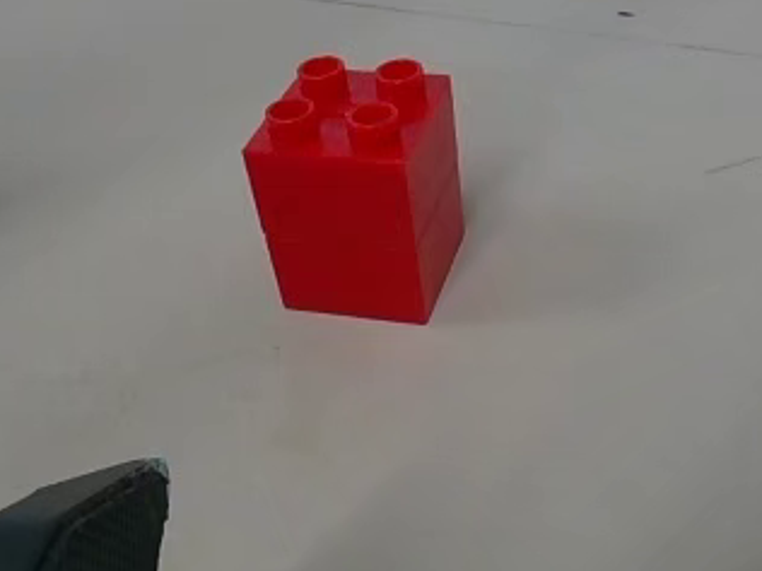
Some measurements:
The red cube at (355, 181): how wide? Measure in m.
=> About 0.039 m, judging by the image.
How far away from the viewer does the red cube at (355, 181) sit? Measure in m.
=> I'd estimate 0.159 m.
